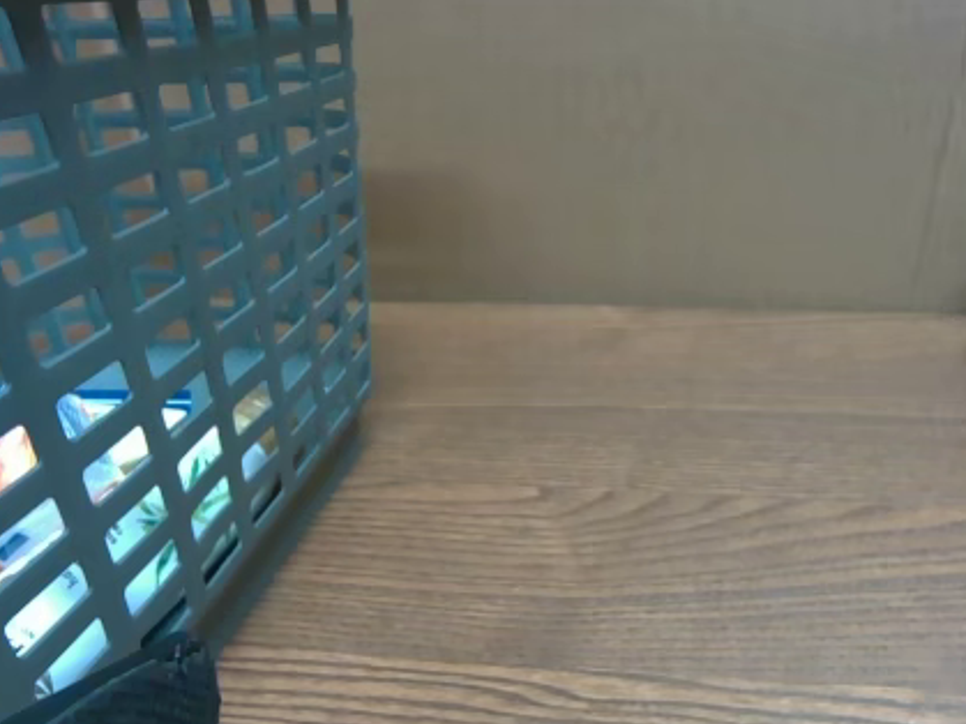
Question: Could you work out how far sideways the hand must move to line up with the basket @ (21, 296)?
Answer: left: 13.5 cm

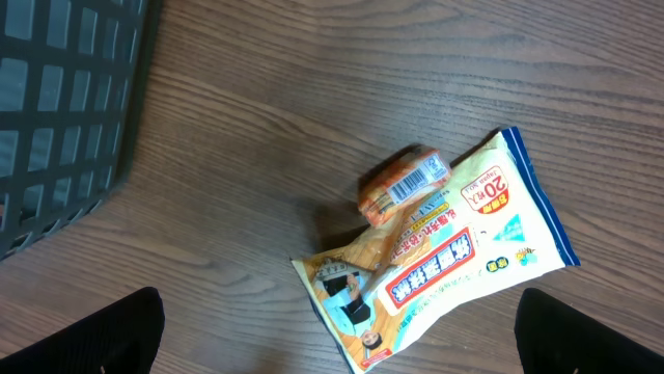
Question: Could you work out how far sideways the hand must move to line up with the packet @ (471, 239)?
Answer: right: 11.6 cm

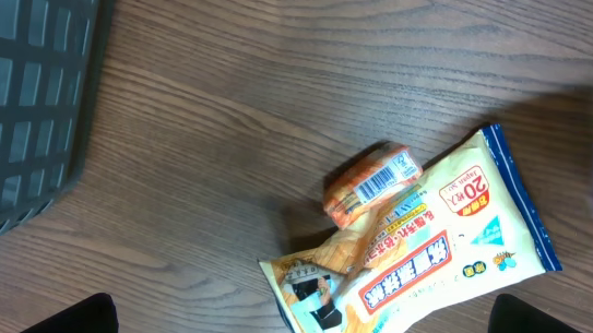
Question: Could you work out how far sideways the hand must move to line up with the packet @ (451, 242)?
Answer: right: 12.5 cm

